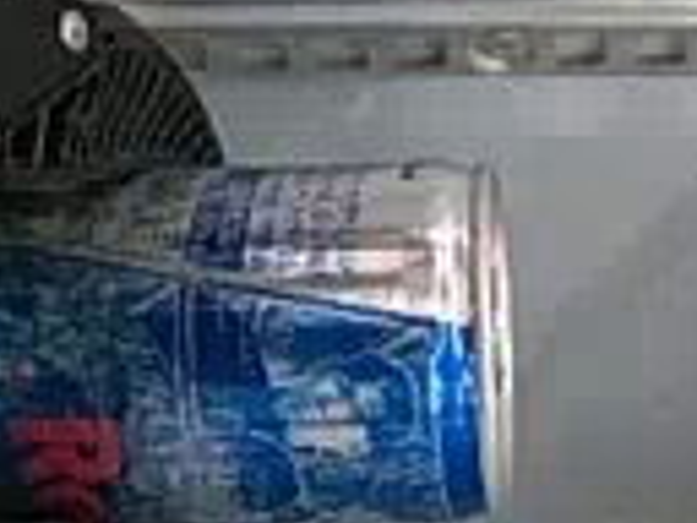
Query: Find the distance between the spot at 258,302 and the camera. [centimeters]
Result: Roughly 15.9 cm from the viewpoint.
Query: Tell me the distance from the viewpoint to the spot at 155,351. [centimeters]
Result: It's roughly 15.6 cm from the lens.
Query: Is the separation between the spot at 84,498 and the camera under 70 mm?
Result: No
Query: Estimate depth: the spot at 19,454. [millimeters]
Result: Roughly 160 mm from the viewpoint.
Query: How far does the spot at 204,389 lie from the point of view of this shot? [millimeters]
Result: I'd estimate 155 mm.
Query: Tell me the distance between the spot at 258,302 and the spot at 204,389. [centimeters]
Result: About 1.3 cm apart.
